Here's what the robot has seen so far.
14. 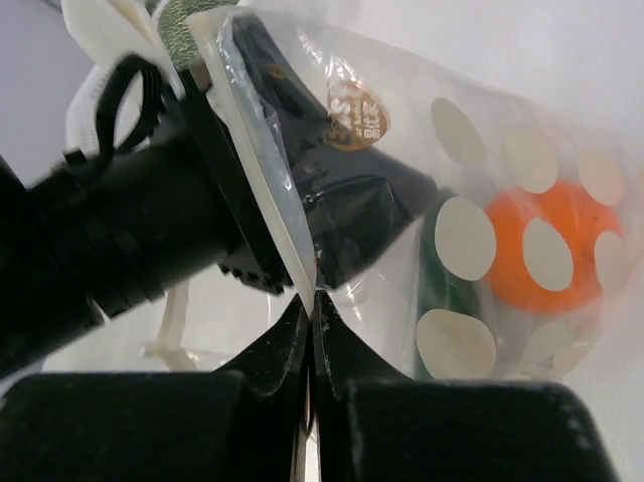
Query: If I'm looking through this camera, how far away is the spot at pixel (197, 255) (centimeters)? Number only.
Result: 15.1
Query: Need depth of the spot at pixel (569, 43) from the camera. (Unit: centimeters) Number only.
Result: 28.9
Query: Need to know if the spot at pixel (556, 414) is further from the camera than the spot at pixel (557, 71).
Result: no
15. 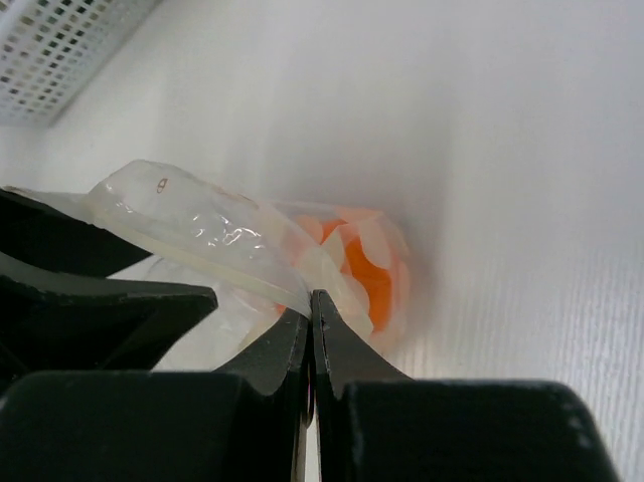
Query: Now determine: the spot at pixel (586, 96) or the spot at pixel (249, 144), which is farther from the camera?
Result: spot at pixel (249, 144)
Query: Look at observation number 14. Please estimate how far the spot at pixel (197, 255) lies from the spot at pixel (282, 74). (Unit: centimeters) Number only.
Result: 7.4
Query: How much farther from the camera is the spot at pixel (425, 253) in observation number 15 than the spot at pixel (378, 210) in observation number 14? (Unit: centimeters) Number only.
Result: 8.3
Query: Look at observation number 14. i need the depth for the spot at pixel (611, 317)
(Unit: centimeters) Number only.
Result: 23.2
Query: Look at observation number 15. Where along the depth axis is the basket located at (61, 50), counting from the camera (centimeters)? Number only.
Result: 35.9
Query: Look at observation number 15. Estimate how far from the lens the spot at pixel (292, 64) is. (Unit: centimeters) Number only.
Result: 31.2
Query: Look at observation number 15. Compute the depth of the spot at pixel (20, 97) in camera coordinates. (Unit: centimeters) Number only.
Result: 37.7
